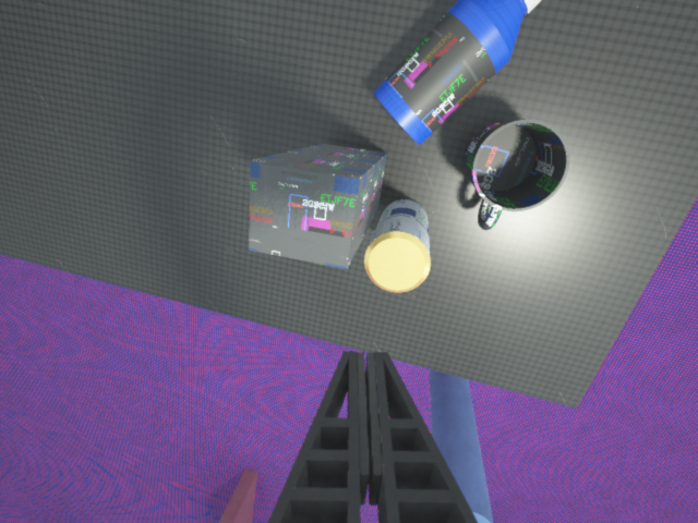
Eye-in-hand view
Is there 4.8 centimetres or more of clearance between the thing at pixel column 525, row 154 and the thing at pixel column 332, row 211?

yes

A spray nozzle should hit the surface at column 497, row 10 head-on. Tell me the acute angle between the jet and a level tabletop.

55°

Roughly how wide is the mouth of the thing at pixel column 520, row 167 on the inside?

6.9 centimetres

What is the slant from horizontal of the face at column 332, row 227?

0°

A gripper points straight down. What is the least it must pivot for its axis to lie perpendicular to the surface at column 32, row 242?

0°

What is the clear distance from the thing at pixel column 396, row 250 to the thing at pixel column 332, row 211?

0.7 centimetres

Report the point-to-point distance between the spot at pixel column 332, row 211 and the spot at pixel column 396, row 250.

7.6 centimetres

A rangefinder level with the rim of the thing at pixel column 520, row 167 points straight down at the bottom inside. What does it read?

7.7 centimetres

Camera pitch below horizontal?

66°

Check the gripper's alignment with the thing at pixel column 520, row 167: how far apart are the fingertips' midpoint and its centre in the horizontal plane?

10.2 centimetres

